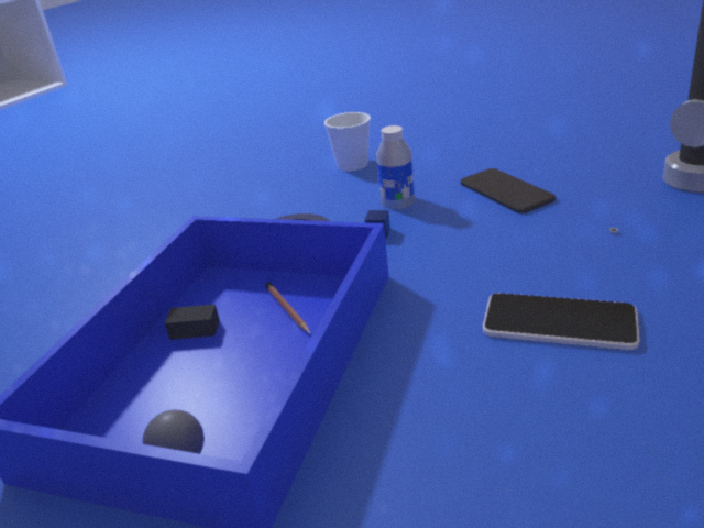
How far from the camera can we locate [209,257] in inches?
33.99

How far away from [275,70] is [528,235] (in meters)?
1.132

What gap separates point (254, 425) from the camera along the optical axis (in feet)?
1.981

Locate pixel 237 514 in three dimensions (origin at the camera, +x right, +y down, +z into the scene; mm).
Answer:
(-88, 191, 492)

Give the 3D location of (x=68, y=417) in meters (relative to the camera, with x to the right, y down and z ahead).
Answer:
(-0.280, 0.152, 0.639)

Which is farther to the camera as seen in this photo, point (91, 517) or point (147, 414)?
point (147, 414)

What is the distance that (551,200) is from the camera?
91.9 centimetres

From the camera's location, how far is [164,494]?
20.02 inches

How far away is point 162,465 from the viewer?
0.488 m

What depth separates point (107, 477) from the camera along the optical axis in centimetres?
52.1

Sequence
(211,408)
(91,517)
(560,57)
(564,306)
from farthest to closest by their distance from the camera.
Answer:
(560,57)
(564,306)
(211,408)
(91,517)

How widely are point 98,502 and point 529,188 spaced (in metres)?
0.699

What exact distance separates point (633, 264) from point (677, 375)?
0.197 meters

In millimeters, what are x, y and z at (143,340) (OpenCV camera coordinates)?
(-240, 88, 742)

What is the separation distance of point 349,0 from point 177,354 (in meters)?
2.262

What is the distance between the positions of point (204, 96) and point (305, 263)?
96.7cm

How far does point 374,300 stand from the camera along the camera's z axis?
2.453ft

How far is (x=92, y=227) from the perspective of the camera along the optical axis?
103.1 cm

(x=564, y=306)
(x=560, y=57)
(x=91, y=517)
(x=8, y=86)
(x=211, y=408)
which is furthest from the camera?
(x=8, y=86)

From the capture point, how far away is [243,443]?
0.585 meters

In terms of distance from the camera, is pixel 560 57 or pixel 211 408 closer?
pixel 211 408

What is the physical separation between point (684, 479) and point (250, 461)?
336 millimetres

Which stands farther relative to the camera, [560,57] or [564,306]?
[560,57]
